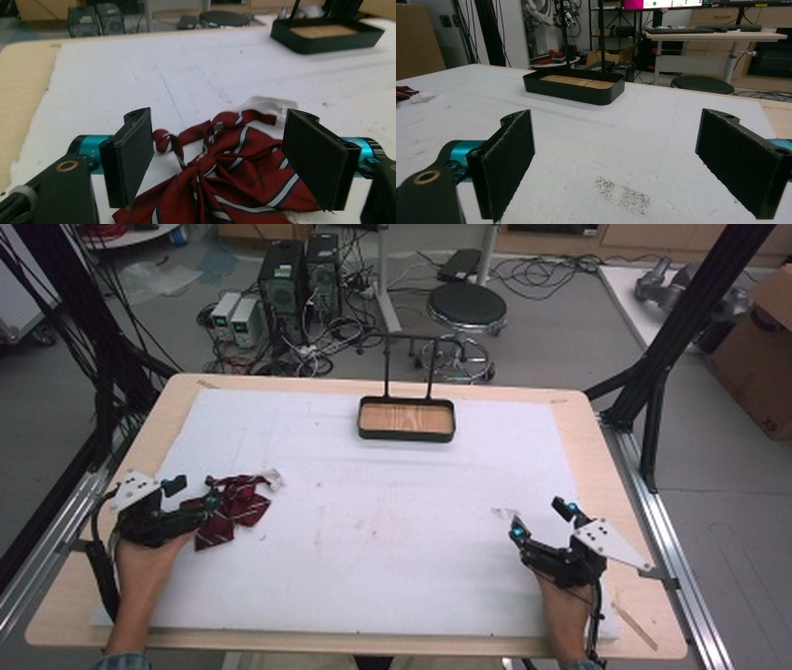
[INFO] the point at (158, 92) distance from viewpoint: 9.4 inches
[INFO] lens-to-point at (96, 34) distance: 49.3 inches
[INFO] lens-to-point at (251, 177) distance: 5.8 inches
